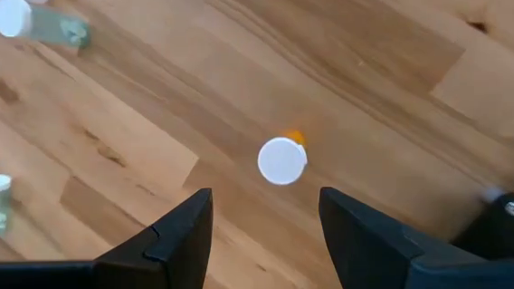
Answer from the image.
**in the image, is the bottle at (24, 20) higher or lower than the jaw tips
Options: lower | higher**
higher

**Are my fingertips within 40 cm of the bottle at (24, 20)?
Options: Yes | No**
Yes

